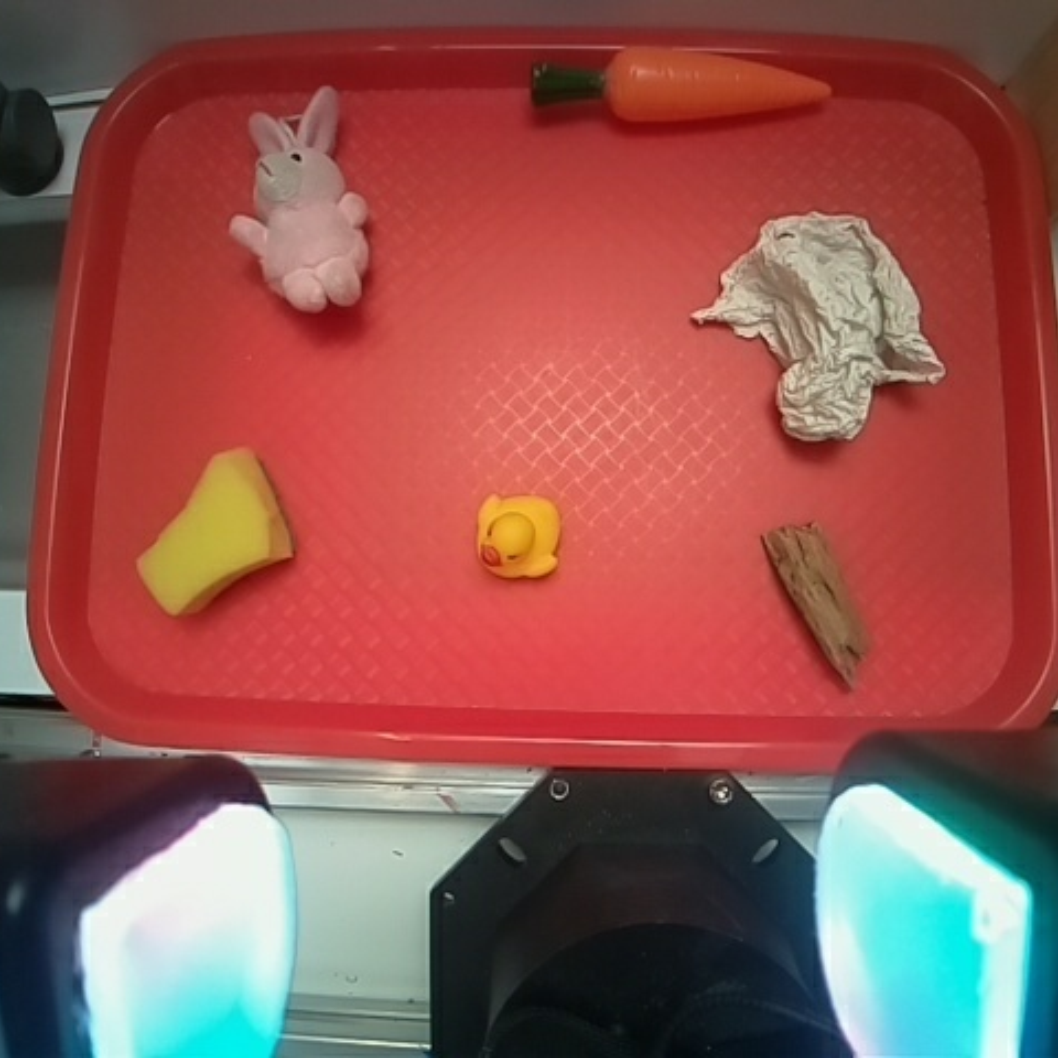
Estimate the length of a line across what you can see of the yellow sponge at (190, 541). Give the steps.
Real size ≈ 5.8 cm
Opposite edges: (139, 571), (274, 493)
Size in the image = √((274 − 139)² + (571 − 493)²) = 156 px
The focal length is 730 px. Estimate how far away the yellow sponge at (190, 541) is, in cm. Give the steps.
Depth = focal length × real size / size in the image = 730 × 5.8 / 156 = 27.1 cm
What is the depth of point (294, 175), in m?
0.28
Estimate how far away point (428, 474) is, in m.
0.30
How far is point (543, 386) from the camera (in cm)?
29.8
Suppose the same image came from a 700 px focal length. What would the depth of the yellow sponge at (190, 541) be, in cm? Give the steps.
Depth = focal length × real size / size in the image = 700 × 5.8 / 156 = 26.0 cm
